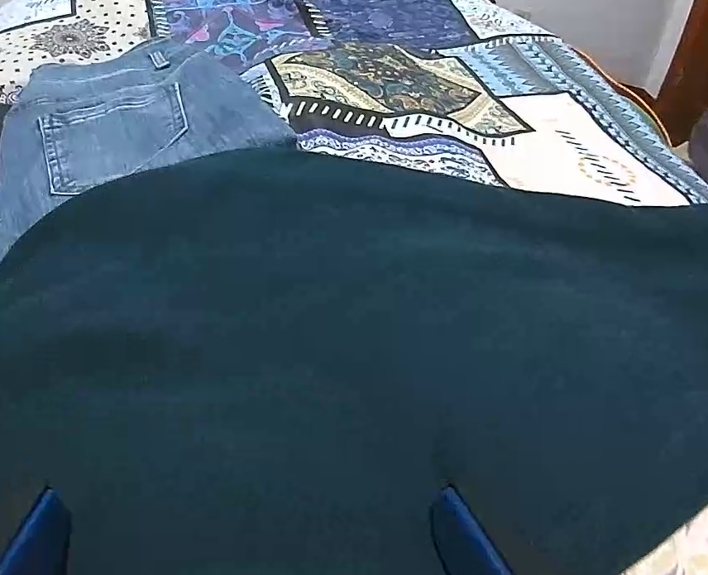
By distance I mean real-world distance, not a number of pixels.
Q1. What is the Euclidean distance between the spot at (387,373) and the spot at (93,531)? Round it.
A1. about 10 centimetres

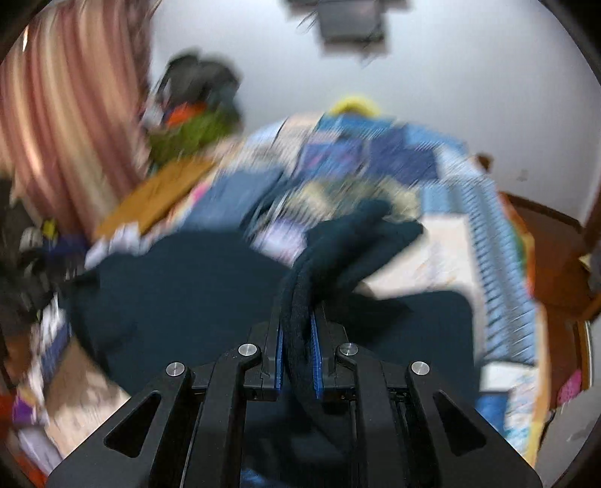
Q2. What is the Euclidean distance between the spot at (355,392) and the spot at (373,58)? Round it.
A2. about 153 centimetres

